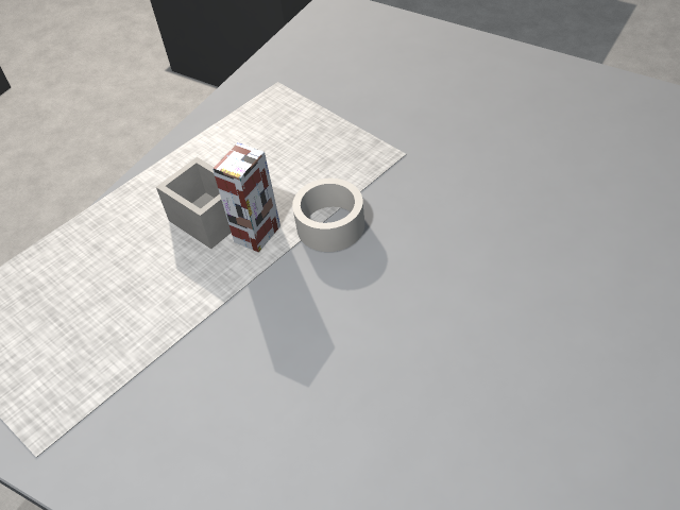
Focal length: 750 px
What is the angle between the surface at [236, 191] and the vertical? roughly 0 degrees
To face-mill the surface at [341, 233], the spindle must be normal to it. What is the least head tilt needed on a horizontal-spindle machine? roughly 0 degrees
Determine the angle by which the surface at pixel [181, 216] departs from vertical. roughly 0 degrees
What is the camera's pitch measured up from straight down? roughly 40 degrees
